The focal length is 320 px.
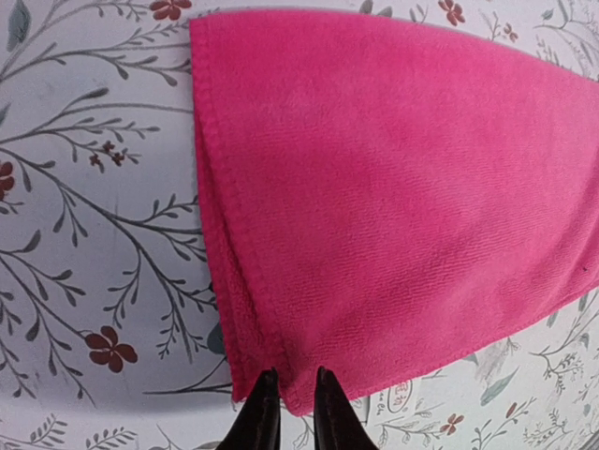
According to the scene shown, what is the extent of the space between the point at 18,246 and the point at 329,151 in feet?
0.386

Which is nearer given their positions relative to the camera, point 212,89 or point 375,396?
point 212,89

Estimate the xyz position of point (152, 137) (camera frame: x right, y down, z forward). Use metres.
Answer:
(-0.048, -0.027, 0.096)

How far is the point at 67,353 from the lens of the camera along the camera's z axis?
91 millimetres

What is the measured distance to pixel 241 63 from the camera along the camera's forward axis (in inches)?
3.72

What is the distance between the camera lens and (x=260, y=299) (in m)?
0.100

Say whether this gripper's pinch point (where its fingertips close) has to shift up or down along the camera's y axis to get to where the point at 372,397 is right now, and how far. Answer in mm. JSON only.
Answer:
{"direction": "down", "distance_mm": 23}

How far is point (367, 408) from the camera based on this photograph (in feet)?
0.387

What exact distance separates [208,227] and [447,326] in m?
0.101

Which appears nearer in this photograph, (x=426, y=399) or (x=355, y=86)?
(x=355, y=86)

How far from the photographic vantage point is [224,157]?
0.314ft

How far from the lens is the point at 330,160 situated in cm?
10.2

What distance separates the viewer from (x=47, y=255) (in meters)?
0.088

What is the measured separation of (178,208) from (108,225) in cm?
2.5

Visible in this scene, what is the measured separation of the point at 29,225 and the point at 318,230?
0.340 ft

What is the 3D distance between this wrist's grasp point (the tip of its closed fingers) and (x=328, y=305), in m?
0.028

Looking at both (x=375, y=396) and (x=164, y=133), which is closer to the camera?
(x=164, y=133)

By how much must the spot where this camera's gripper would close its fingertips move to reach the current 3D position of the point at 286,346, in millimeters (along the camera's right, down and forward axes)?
(-4, -9, 8)

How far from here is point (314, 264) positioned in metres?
0.103

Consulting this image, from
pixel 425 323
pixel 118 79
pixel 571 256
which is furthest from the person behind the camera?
pixel 571 256

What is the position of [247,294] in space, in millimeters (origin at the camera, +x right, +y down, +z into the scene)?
(-16, 24, 101)

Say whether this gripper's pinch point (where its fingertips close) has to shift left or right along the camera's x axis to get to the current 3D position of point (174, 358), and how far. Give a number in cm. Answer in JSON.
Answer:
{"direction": "left", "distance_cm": 4.3}

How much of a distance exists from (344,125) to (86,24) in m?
0.105

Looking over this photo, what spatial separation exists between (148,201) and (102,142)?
2.6 cm

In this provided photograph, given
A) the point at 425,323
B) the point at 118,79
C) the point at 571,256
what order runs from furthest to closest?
the point at 571,256 → the point at 425,323 → the point at 118,79

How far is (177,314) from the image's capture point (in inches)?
3.94

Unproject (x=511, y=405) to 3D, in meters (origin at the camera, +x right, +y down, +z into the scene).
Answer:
(0.132, 0.113, 0.143)
